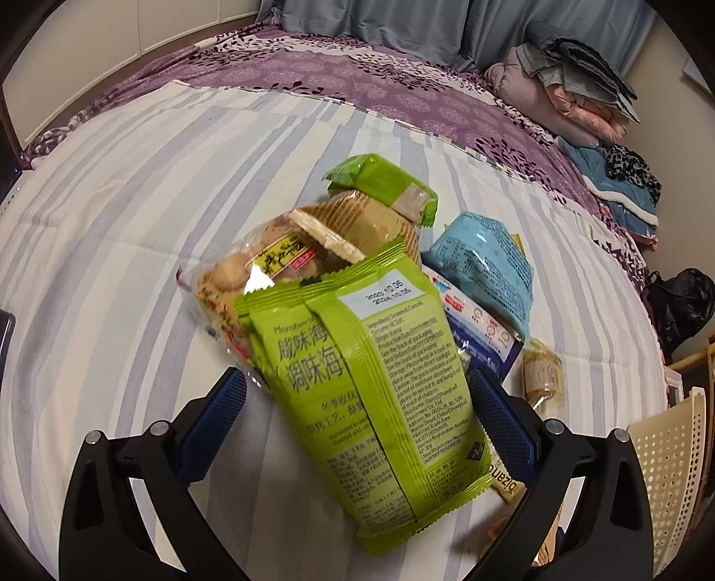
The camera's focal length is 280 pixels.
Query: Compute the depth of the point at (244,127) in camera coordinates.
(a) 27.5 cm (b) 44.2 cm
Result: a
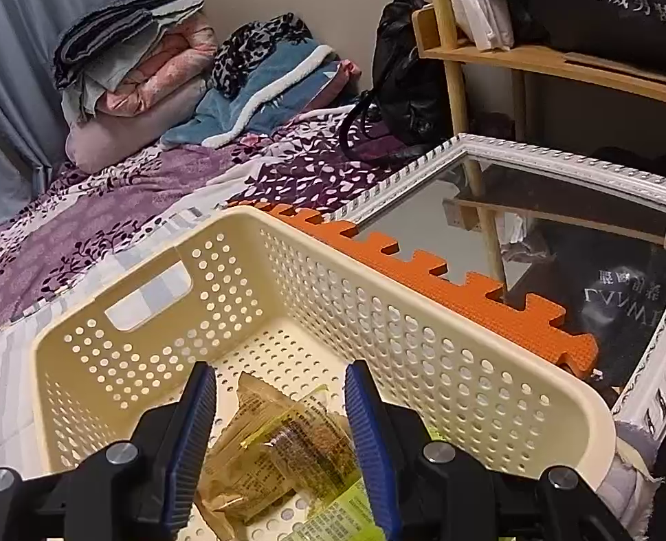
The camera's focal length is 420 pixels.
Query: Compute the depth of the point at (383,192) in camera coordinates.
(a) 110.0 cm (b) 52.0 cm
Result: b
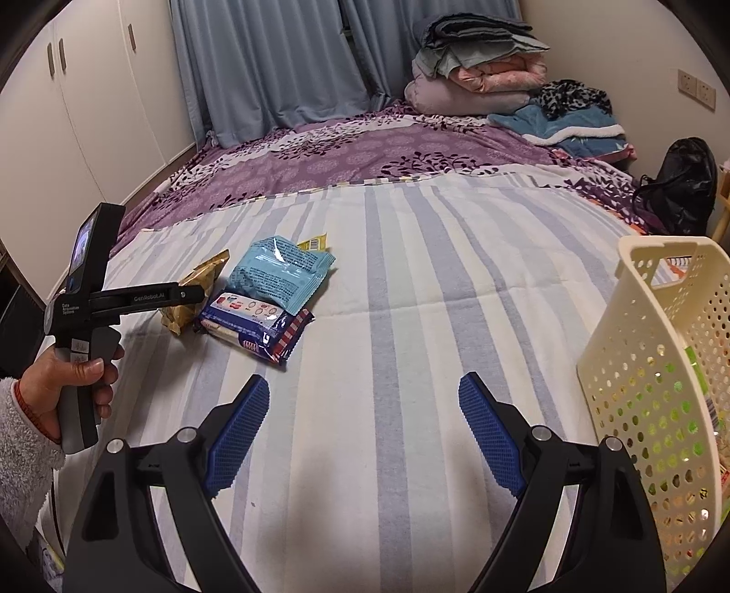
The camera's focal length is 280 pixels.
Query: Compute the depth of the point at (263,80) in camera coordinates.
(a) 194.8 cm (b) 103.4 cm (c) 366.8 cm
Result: b
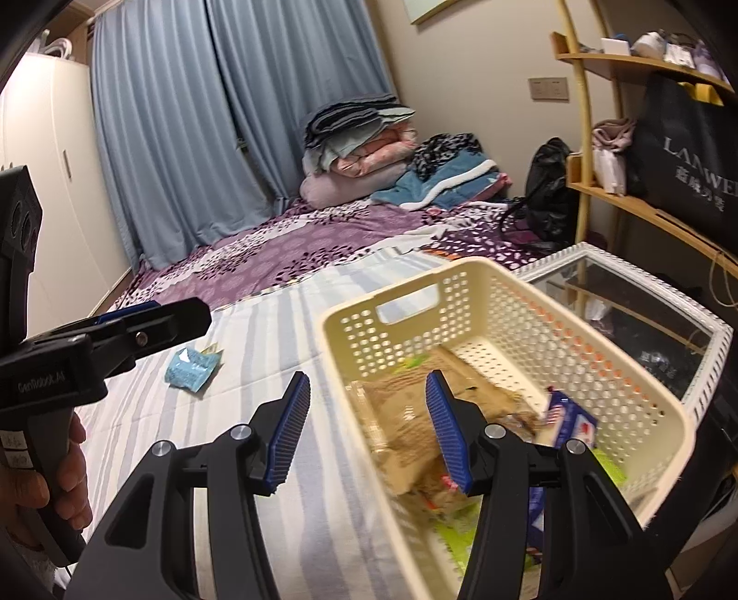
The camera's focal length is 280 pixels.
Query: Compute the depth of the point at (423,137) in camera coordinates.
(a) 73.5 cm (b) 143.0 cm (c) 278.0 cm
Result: b
